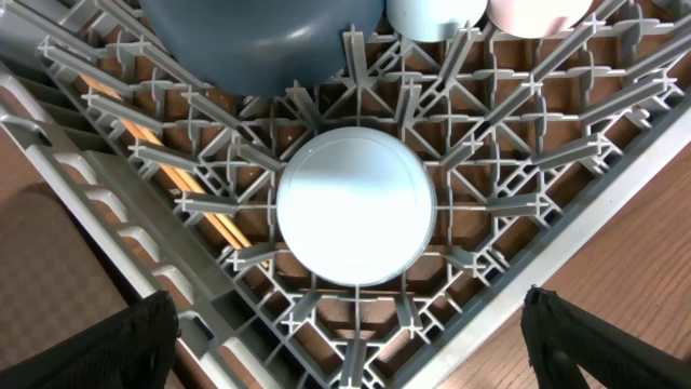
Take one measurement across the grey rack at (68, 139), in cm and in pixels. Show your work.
Actual size ≈ 41.3 cm
Opposite edges: (57, 193), (634, 193)
Apparent size = 634 - 57 = 577 px
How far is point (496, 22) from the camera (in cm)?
26.1
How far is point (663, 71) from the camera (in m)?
0.27
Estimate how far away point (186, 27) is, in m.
0.22
